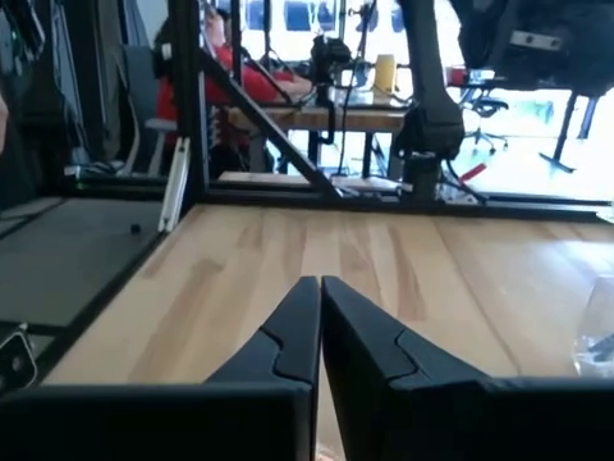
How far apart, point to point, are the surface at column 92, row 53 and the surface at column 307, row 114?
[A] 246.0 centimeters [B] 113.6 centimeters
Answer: [A] 246.0 centimeters
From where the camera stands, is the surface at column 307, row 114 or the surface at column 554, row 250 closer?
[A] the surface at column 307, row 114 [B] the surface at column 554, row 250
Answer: [B] the surface at column 554, row 250
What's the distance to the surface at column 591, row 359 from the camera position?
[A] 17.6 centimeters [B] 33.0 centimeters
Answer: [B] 33.0 centimeters
